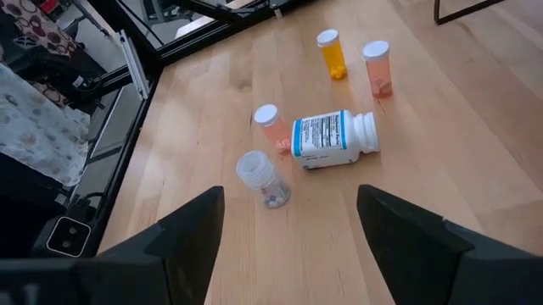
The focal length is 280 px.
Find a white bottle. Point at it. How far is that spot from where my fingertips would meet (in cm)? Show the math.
Where the fingertips would meet: pixel (296, 199), depth ≈ 10.9 cm
White bottle: pixel (333, 135), depth ≈ 26.5 cm
Ahead = object depth - fingertip depth = 26.5 - 10.9 = 15.6 cm
Right of the fingertips ≈ 5.0 cm
Down from the fingertips ≈ -3.5 cm
Distance = √(ahead² + right² + down²) = √(15.6² + 5.0² + (-3.5)²) = 16.8 cm
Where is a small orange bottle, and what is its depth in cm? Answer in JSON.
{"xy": [328, 43], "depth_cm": 32.5}
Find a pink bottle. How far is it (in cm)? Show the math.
Pixel: (276, 130)
Edges: (267, 135), (284, 122)
Span in pixels = √((284 - 267)² + (135 - 122)²) = 21 px
Actual span ≈ 2.4 cm
Depth = focal length × actual span / span in pixels = 280 × 2.4 / 21 = 32.0 cm
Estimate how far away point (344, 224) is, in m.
0.25
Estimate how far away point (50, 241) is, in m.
0.33
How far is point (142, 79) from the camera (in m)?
0.60
